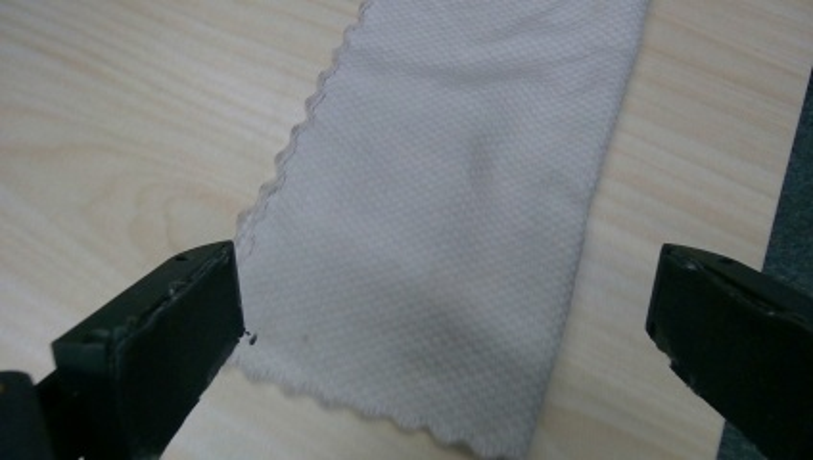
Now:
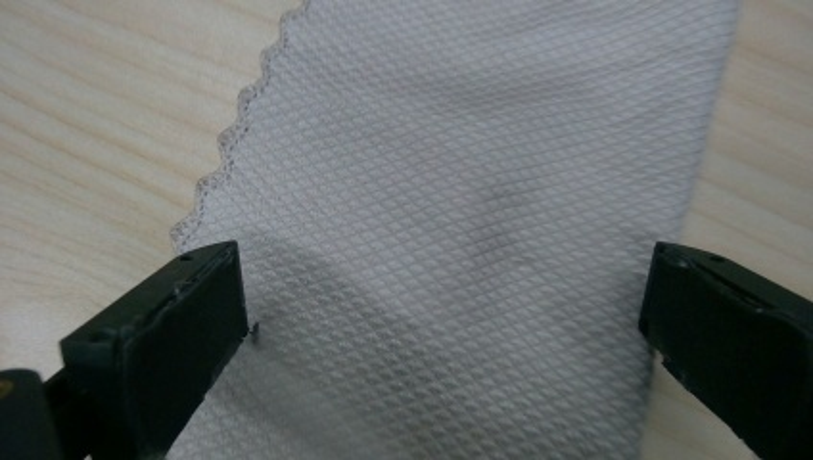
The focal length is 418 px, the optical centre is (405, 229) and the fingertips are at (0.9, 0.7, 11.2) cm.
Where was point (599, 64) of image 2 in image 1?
[553, 58]
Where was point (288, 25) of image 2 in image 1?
[350, 34]
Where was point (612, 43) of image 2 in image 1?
[562, 45]
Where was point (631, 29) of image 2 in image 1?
[574, 37]
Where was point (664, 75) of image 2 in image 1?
[594, 65]
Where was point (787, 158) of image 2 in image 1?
[679, 119]
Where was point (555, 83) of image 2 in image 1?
[523, 70]
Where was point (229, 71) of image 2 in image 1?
[311, 62]
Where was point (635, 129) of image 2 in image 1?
[575, 98]
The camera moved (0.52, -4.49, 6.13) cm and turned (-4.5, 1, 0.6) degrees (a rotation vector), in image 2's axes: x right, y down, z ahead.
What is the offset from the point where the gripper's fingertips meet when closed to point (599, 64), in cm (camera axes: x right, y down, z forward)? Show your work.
Match in image 1: (553, 58)
Lens distortion: small
Corrected for the turn = (553, 58) rotated by (4.5, -1, -0.6) degrees = (548, 18)
Disparity in x = 548 - 599 = -51 px
Pixels from centre = 548 - 405 = 143 px
Depth = (focal length · move right - pixels from centre · move ahead) / disparity = (418 · 0.52 - 143 · 6.13) / (-51) = (217.36 - 876.59) / (-51) = -659.23 / (-51) = 12.9 cm
Right of the camera = (x - centre x) · depth / focal length = (599 - 405) · 12.9 / 418 = 6.0 cm
Down from the camera = (y - centre y) · depth / focal length = (64 - 229) · 12.9 / 418 = -5.1 cm
Offset = (right, down, depth) - fingertips = (6.0, -5.1, 12.9) - (0.9, 0.7, 11.2) = (5.1, -5.8, 1.7) cm
Would the fingertips close on that exact spot? no
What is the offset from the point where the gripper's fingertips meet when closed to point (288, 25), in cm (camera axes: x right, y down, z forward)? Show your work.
Match in image 1: (350, 34)
Lens distortion: small
Corrected for the turn = (350, 34) rotated by (4.5, -1, -0.6) degrees = (338, -7)
Disparity in x = 338 - 288 = 50 px
Pixels from centre = 338 - 405 = -67 px
Depth = (focal length · move right - pixels from centre · move ahead) / disparity = (418 · 0.52 - (-67) · 6.13) / 50 = (217.36 - (-410.71)) / 50 = 628.07 / 50 = 12.6 cm
Right of the camera = (x - centre x) · depth / focal length = (288 - 405) · 12.6 / 418 = -3.5 cm
Down from the camera = (y - centre y) · depth / focal length = (25 - 229) · 12.6 / 418 = -6.1 cm
Offset = (right, down, depth) - fingertips = (-3.5, -6.1, 12.6) - (0.9, 0.7, 11.2) = (-4.4, -6.8, 1.4) cm
Would the fingertips close on that exact spot? no
